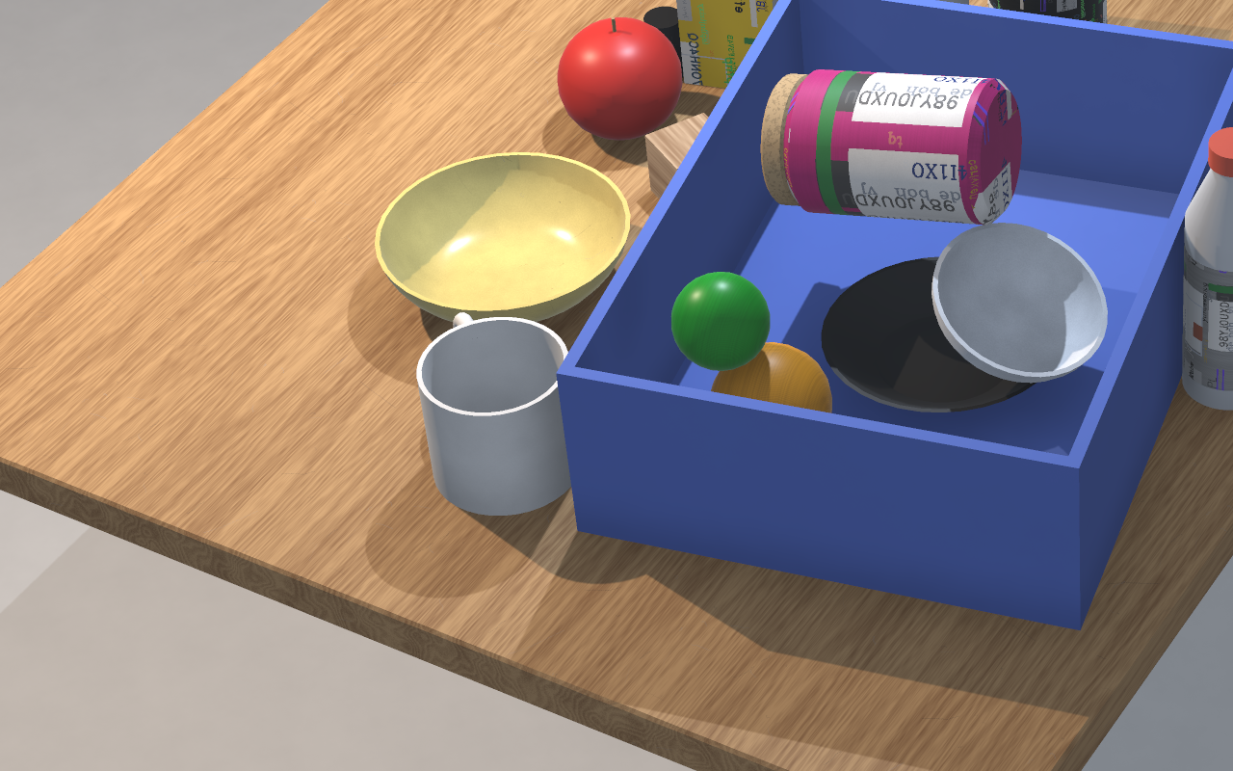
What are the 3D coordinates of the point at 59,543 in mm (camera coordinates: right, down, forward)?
(-492, 139, 3073)

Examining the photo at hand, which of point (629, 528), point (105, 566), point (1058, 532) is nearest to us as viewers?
point (1058, 532)

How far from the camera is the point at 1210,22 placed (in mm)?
2344

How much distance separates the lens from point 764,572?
197.5 centimetres

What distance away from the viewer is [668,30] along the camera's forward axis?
91.41 inches

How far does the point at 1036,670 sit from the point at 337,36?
0.79 m

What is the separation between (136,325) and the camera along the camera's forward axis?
2.20 metres

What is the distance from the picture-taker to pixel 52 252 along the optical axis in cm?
226.8

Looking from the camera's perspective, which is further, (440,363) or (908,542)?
(440,363)

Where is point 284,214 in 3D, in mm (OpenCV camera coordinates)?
(-217, -112, 2276)

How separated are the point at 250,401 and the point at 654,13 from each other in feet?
1.35

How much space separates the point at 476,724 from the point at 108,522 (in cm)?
81.4

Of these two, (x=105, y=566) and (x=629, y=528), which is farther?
(x=105, y=566)

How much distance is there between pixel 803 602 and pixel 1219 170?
33.7 centimetres

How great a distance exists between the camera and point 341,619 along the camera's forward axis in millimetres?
2009

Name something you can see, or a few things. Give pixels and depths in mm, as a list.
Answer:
- jar (892, 146): 2029 mm
- bowl (504, 236): 2228 mm

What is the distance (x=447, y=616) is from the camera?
6.471ft

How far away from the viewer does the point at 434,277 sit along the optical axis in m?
2.20
